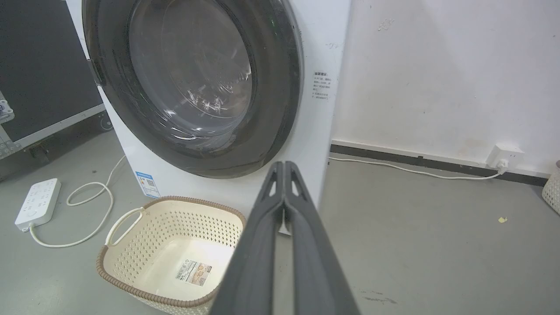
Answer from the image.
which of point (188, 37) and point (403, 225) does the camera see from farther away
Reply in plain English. Point (403, 225) is deeper.
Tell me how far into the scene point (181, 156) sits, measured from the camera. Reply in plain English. It's roughly 52.6 centimeters from the lens.
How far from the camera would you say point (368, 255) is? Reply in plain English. About 61.8 centimeters.
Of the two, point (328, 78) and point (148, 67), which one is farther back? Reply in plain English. Point (148, 67) is more distant.
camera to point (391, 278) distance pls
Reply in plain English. The depth is 56.2 centimeters.
